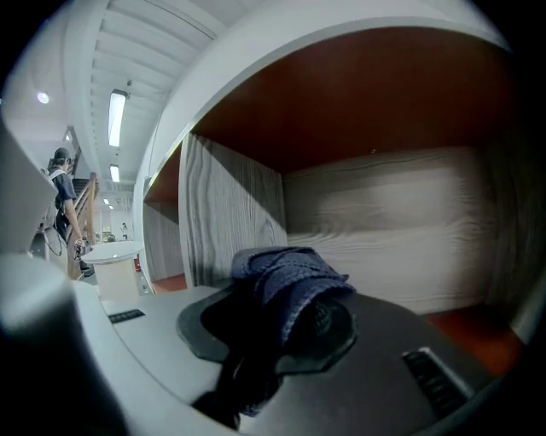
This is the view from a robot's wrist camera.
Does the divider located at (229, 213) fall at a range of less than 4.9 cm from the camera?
nope
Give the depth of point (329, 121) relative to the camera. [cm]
8
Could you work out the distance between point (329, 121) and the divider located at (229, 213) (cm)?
10
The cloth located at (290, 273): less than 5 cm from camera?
nope
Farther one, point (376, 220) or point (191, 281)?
point (376, 220)
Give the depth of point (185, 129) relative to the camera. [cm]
8
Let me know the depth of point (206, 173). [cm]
9
